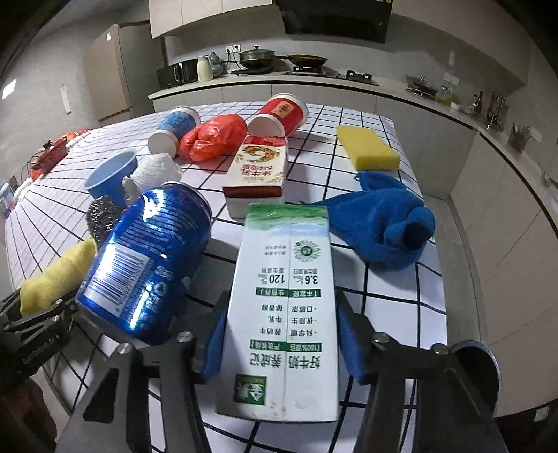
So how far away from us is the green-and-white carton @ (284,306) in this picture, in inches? About 4 inches.
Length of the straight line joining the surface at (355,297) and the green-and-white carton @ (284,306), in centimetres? They're about 6 centimetres apart.
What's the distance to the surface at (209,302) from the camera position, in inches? About 5 inches from the camera.
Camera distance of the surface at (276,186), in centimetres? Its depth is about 16 centimetres.
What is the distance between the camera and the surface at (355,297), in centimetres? Approximately 14 centimetres.
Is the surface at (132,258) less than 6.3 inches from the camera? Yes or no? Yes
